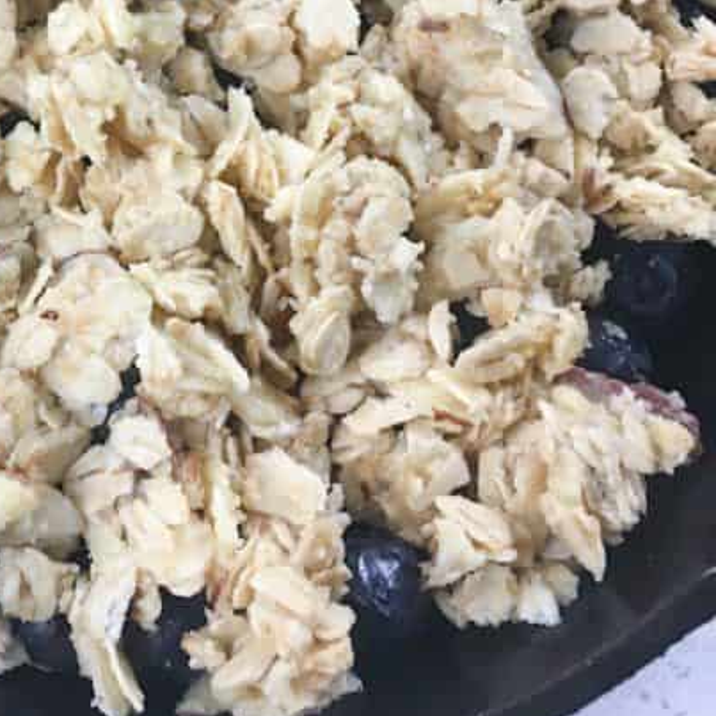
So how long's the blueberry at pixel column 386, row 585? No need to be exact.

0.02 m

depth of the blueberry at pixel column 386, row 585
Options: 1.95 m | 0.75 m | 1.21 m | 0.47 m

0.47 m

